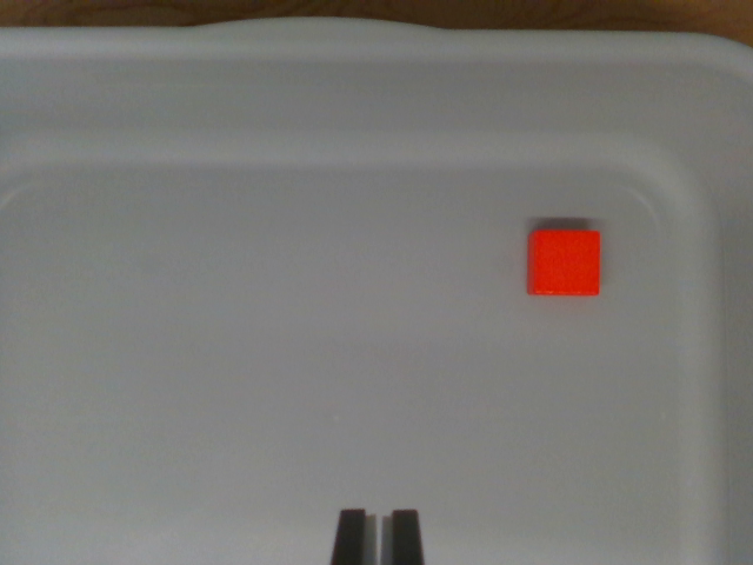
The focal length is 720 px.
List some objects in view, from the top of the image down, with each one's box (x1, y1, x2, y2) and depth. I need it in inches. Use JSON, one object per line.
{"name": "gray plastic tray", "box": [0, 20, 753, 565], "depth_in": 19.9}
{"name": "red cube", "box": [528, 230, 600, 295], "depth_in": 19.4}

